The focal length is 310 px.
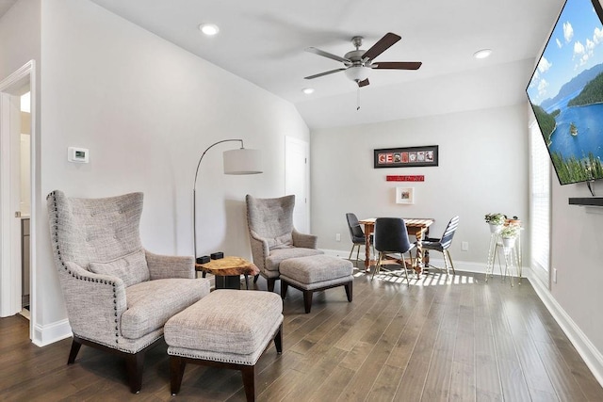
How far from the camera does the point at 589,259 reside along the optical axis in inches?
80.8

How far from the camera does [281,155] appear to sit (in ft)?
16.3

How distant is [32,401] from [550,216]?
424 centimetres

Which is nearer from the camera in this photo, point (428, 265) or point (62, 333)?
point (62, 333)

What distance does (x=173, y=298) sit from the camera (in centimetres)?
200

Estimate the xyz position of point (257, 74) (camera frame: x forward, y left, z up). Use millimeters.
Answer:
(4051, 581, 1673)

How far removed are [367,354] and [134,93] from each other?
2978 mm

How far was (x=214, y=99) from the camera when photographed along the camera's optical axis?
12.3ft

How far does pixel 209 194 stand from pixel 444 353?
2.84 metres

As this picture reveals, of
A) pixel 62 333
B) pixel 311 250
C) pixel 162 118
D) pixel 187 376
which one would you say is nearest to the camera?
pixel 187 376

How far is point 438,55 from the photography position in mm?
3479

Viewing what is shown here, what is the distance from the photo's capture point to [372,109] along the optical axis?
501 cm

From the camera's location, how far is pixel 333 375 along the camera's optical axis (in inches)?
74.3

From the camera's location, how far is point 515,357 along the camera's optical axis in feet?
6.82

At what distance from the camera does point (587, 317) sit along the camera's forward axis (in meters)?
2.08

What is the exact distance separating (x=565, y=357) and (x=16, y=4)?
4.92 metres

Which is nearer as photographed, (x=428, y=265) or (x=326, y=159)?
(x=428, y=265)

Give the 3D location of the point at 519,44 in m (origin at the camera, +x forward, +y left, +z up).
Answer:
(3.22, -2.30, 1.65)

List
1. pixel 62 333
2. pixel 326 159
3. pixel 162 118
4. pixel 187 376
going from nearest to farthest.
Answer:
pixel 187 376, pixel 62 333, pixel 162 118, pixel 326 159

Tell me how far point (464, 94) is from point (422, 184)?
1410 millimetres

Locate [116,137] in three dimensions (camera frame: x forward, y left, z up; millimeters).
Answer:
(2703, 1637, 558)

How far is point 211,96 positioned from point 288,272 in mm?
2299

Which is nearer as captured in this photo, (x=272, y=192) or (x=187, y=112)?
(x=187, y=112)
